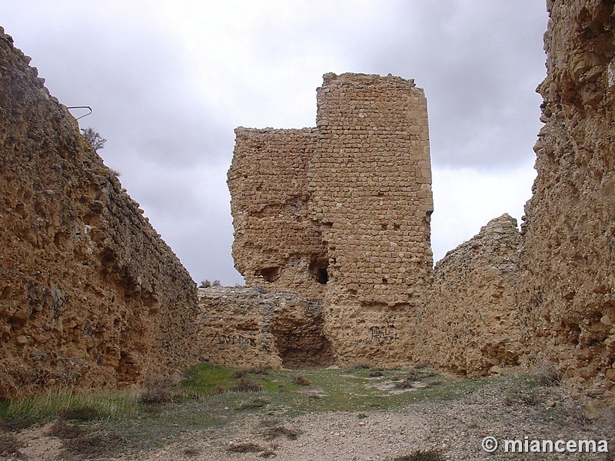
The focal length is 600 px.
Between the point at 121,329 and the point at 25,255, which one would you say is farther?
the point at 121,329

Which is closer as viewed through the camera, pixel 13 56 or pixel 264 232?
pixel 13 56

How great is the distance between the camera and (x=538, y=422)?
4699 millimetres

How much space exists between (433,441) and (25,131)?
183 inches

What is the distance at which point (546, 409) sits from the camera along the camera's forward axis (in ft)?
16.2

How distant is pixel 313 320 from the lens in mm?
15211

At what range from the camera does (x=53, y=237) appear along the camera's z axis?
241 inches

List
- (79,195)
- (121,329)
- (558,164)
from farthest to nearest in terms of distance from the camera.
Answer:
(121,329) → (79,195) → (558,164)

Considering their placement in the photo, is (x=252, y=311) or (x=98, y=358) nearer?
(x=98, y=358)

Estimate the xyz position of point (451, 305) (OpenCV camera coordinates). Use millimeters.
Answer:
(2754, 1432, 11422)

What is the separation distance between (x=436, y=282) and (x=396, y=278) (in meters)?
2.19

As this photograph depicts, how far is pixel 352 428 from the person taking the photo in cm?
580

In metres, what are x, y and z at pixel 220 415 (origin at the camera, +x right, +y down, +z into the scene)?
(-0.97, 2.05, 6.64)

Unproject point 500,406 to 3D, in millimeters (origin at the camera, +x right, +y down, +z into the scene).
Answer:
(1811, 1652, 5598)

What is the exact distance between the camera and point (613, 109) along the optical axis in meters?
4.02

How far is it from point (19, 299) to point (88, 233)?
167 centimetres

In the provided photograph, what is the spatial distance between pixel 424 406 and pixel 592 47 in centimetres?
428

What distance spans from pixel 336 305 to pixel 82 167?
29.1ft

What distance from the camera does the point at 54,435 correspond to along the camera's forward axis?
493 centimetres

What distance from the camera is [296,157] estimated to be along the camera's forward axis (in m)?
17.5

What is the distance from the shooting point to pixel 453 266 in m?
11.4

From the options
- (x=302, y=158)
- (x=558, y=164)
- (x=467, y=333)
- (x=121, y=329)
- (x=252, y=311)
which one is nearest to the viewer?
(x=558, y=164)

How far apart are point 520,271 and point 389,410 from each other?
88.7 inches
